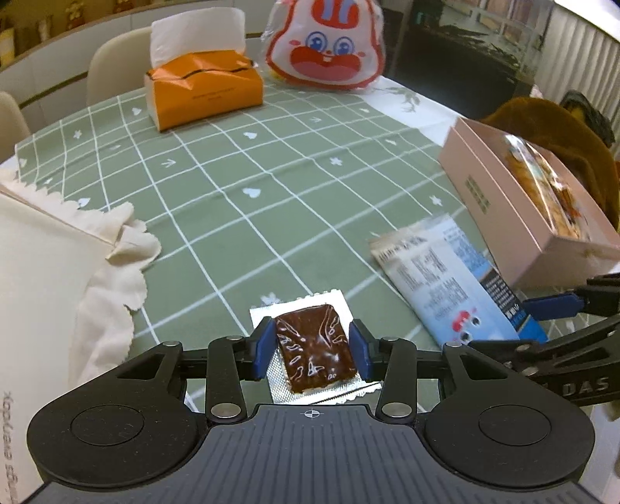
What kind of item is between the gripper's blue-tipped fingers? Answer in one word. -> Packet
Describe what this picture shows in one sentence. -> A black gripper with blue fingertips is positioned around a small brown packet on a green grid-patterned tablecloth, with an orange tissue pack, a blue and white packet and a pink box also on the table.
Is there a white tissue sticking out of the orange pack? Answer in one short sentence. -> Yes, a white tissue is sticking out of the orange pack.
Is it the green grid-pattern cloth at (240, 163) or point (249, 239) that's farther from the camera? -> The green grid-pattern cloth at (240, 163)
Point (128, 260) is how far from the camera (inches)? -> 7.2 inches
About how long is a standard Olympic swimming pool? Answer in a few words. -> About 50 metres
